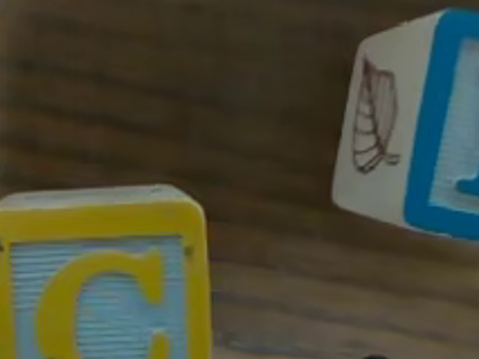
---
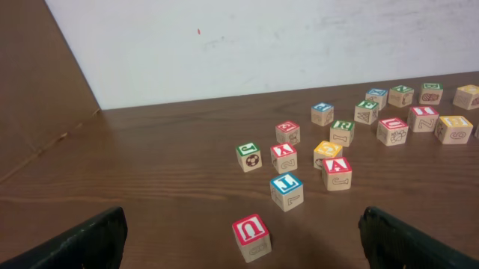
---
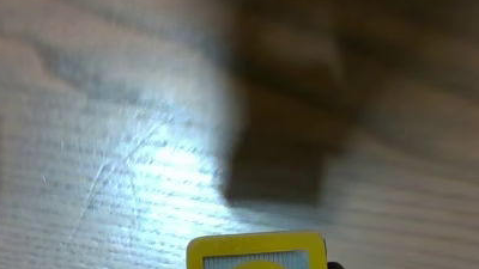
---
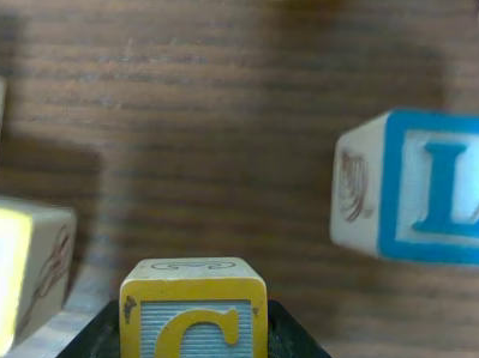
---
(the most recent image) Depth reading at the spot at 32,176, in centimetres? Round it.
11 centimeters
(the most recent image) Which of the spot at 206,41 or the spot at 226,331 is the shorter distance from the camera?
the spot at 226,331
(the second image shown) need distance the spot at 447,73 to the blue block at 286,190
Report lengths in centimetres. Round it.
52 centimeters
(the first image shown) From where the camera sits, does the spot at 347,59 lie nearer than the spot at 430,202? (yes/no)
no
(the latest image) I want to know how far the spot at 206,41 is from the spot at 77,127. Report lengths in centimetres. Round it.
4 centimeters
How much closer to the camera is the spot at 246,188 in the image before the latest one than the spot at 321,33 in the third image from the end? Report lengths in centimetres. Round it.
41 centimeters
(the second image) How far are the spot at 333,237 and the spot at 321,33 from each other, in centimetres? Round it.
44 centimeters
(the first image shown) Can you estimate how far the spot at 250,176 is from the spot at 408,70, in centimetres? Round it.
3 centimeters
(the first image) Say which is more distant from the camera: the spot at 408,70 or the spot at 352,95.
the spot at 352,95
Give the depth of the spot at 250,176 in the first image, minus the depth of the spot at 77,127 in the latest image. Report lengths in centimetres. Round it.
2 centimeters
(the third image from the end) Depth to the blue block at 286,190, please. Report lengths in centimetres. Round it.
28 centimeters
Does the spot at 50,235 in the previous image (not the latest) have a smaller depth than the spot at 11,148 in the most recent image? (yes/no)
no
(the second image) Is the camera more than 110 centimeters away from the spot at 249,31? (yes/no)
no
